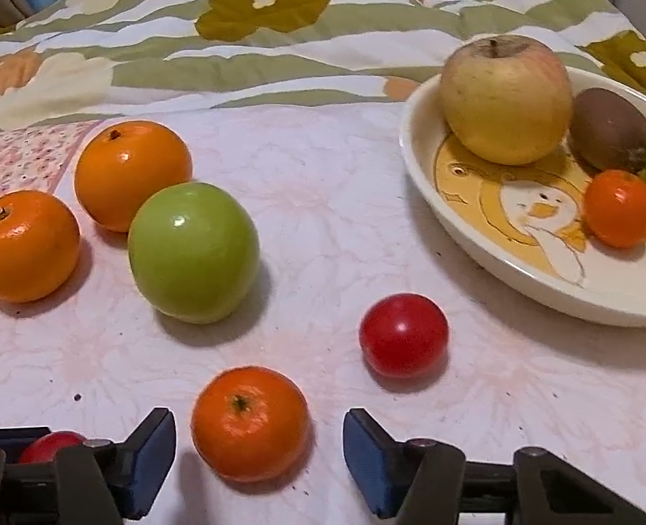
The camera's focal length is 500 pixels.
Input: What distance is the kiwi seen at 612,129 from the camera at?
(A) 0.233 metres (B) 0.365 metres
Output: (A)
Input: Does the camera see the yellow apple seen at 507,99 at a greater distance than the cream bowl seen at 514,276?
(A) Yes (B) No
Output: (A)
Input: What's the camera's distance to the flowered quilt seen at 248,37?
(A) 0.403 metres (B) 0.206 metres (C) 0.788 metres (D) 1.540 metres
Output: (C)
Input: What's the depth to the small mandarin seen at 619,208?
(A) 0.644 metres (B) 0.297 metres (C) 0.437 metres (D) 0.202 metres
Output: (D)
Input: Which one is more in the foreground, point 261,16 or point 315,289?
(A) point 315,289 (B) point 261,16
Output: (A)
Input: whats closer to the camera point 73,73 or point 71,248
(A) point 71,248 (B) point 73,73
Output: (A)
